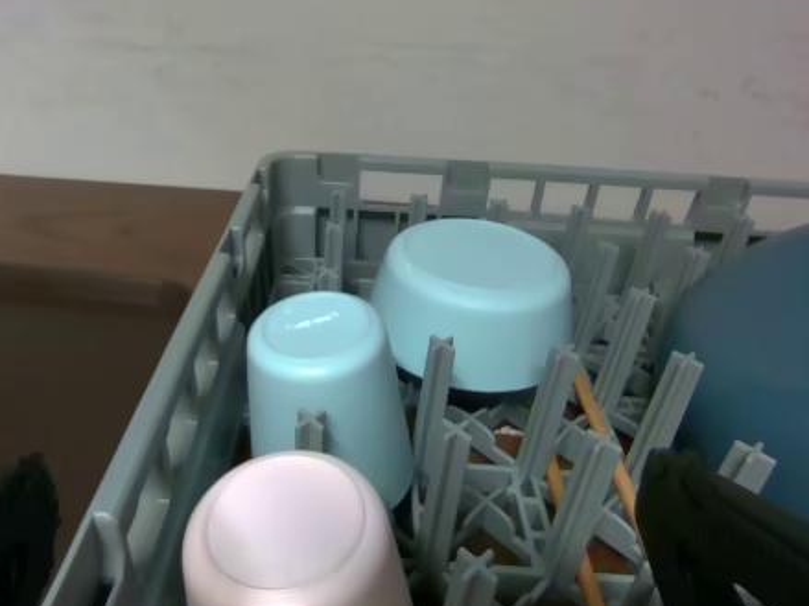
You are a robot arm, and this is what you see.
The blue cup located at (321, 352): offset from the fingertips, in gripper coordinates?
left 0.5 cm, then down 4.7 cm, then forward 12.3 cm
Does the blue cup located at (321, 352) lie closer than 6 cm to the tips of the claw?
no
